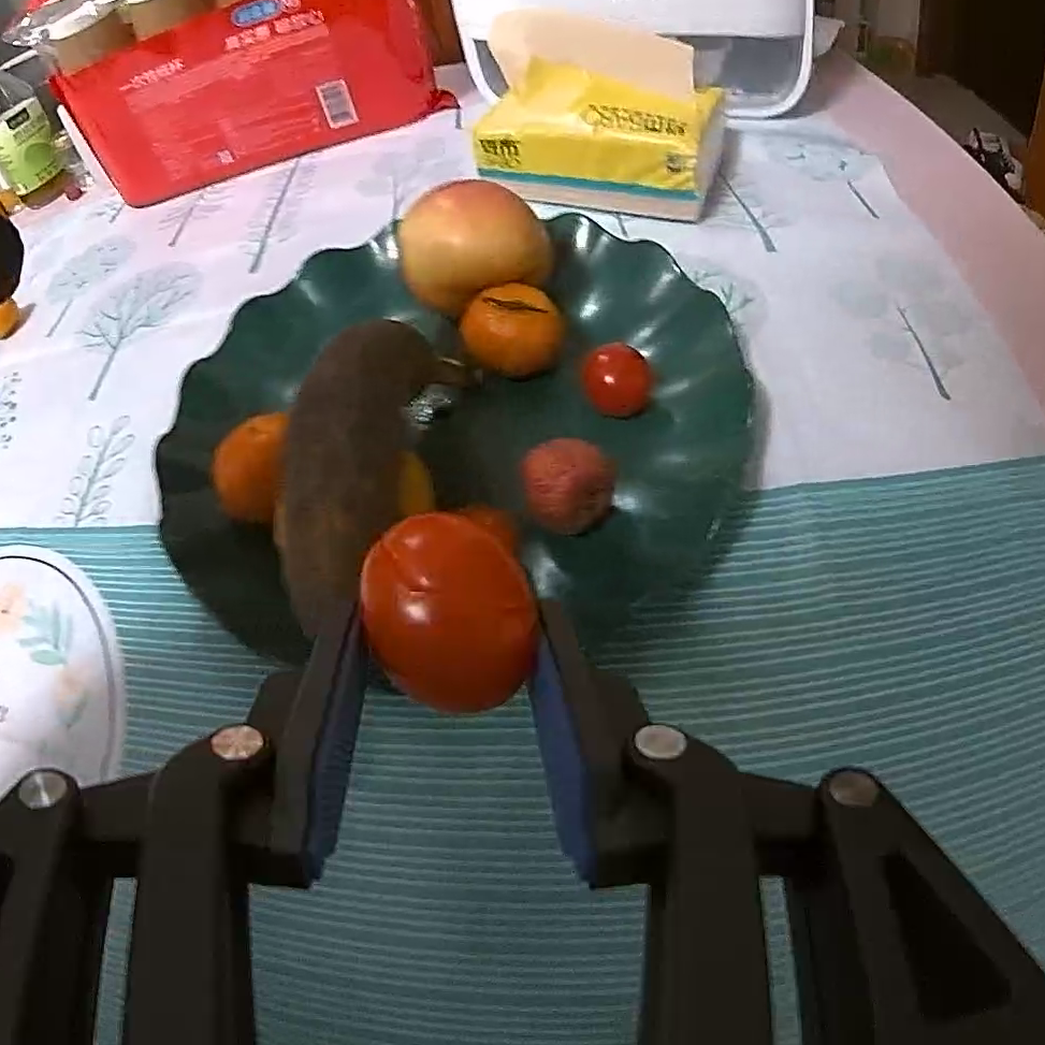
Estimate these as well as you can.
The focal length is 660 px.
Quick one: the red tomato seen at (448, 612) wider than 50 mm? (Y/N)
N
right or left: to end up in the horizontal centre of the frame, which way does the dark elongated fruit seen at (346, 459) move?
right
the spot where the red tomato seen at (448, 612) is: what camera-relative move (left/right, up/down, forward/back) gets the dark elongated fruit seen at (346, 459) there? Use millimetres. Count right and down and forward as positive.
(+26, +24, -65)
